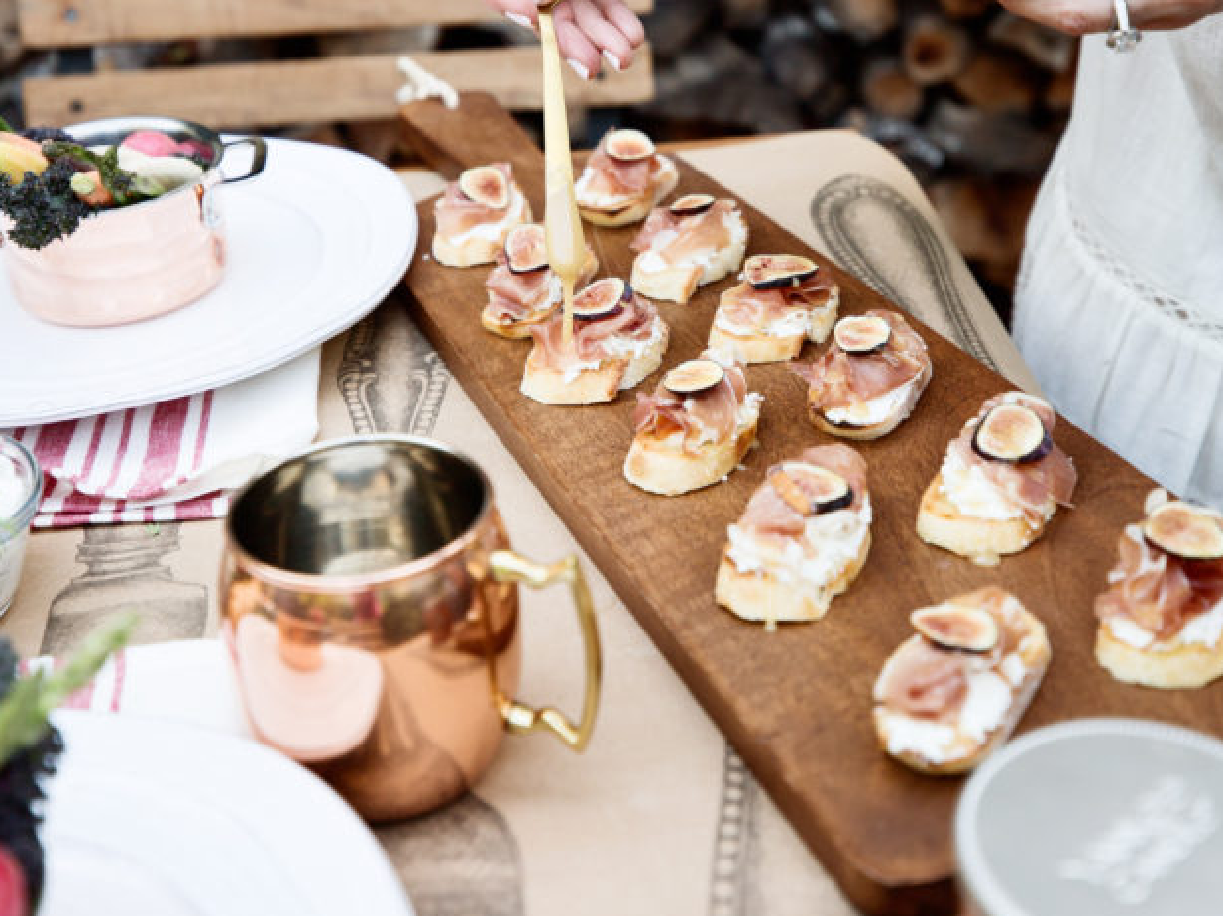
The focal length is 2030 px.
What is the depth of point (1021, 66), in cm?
183.0
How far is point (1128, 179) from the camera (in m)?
0.916
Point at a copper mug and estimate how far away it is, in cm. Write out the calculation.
Position in the image: (385, 619)
Edge pixels: (300, 453), (470, 782)
Size in pixels = √((470 − 300)² + (782 − 453)²) = 370 px
Actual size ≈ 10.8 cm
Distance = focal length × actual size / size in pixels = 2030 × 10.8 / 370 = 59.3 cm
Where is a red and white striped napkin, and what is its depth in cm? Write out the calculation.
Position in the image: (175, 449)
Edge pixels: (44, 490), (314, 405)
Size in pixels = √((314 − 44)² + (490 − 405)²) = 283 px
Actual size ≈ 10.9 cm
Distance = focal length × actual size / size in pixels = 2030 × 10.9 / 283 = 78.2 cm
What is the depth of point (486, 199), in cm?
94.6
